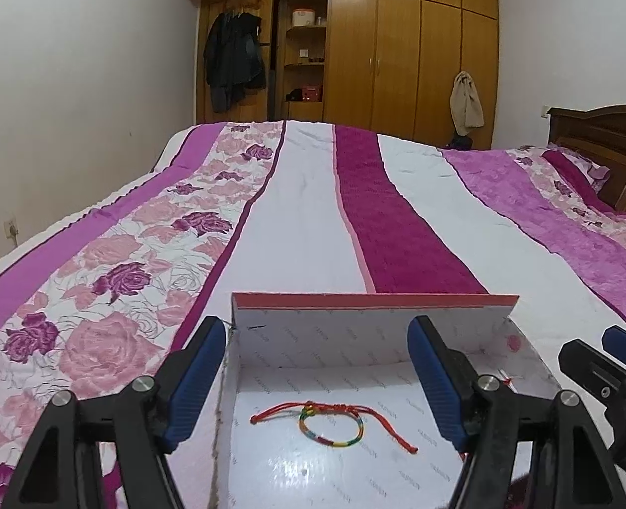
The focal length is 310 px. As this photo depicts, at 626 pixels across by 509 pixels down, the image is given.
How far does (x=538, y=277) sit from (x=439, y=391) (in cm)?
49.3

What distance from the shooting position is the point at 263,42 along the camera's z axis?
2330 mm

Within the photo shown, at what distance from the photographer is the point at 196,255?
0.412 meters

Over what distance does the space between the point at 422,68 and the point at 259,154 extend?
1954 millimetres

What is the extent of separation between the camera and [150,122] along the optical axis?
202.2 cm

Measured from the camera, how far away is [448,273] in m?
0.434

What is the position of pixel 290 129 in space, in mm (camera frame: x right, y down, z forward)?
(-88, -488, 1124)

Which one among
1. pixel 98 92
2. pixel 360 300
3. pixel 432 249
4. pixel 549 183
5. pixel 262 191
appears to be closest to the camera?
pixel 360 300

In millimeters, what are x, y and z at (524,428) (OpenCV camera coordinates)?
(57, 48, 58)

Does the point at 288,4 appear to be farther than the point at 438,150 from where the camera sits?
Yes

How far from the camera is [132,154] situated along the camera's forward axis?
6.179ft

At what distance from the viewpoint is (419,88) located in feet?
7.081

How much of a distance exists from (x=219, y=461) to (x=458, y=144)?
106.68 inches

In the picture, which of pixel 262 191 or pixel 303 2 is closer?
pixel 262 191

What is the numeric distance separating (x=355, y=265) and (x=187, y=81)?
297.8 centimetres

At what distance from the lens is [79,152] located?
4.347 feet

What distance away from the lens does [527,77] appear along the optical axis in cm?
162.3

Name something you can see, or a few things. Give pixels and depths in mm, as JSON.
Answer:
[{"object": "striped pink-and-purple bedspread", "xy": [308, 207], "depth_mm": 650}]
